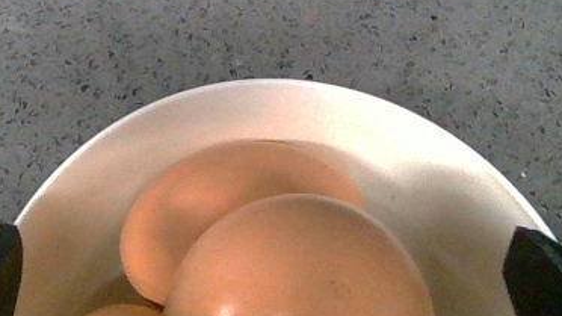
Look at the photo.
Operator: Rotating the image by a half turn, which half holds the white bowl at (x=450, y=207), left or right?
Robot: left
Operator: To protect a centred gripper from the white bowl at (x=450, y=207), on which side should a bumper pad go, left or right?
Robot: right
